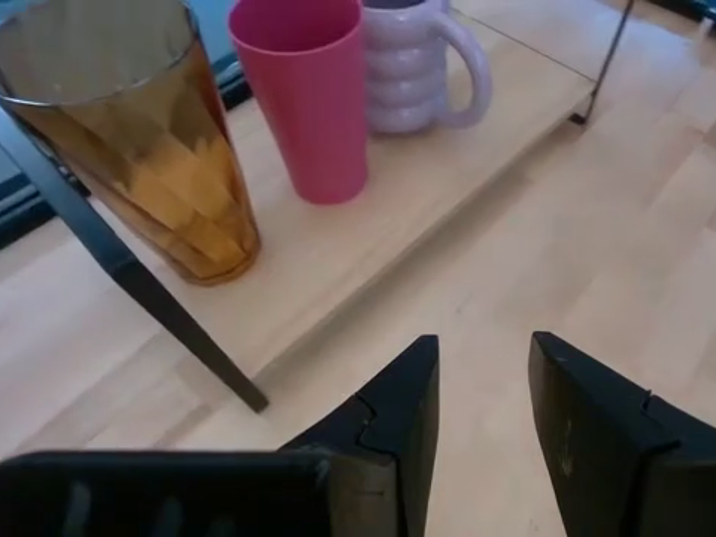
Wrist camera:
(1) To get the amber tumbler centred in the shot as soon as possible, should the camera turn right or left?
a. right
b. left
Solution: b. left
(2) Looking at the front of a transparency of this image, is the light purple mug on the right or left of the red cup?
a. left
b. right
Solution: b. right
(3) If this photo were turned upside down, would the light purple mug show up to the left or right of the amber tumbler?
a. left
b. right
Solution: a. left
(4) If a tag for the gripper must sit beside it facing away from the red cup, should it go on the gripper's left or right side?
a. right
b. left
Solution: a. right
